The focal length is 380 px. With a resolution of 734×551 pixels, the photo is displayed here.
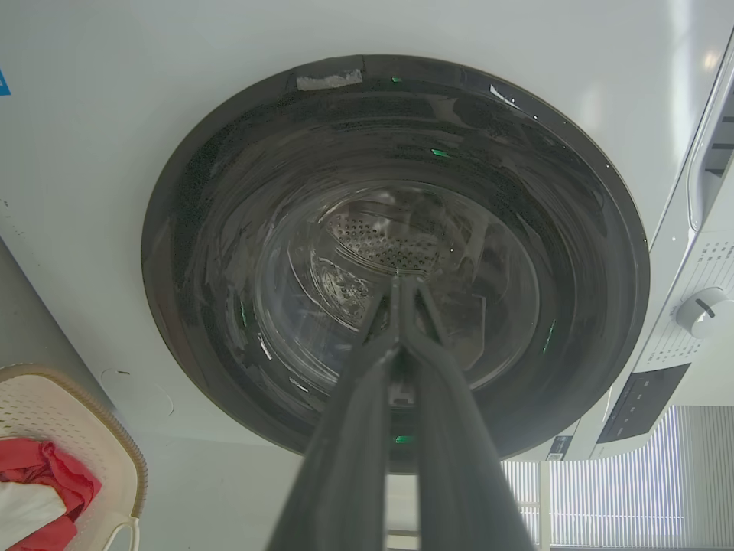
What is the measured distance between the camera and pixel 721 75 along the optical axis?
25.0 cm

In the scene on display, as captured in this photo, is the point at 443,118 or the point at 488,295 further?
the point at 488,295

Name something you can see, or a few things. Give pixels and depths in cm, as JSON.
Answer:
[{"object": "basket", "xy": [45, 397], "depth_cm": 41.9}]

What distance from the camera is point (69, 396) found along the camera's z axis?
0.42m

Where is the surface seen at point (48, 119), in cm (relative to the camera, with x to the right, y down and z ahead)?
(-29.9, -14.7, 36.9)

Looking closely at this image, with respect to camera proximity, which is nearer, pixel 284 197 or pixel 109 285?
pixel 284 197

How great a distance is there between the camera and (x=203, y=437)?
0.63 metres

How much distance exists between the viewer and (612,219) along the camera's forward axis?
28.6 centimetres

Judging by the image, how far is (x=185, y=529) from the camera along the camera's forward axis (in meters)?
0.83

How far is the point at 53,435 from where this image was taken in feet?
1.56

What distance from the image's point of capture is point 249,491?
3.523 feet

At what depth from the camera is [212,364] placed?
44.9 cm

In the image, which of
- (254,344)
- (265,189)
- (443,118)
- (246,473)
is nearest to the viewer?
(443,118)

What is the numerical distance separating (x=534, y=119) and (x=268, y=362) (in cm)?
37.9

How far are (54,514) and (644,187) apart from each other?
2.414 feet

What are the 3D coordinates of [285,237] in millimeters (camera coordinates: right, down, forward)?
(-82, -39, 394)

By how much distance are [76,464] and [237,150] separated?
0.47 meters

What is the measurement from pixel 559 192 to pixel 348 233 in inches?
8.67
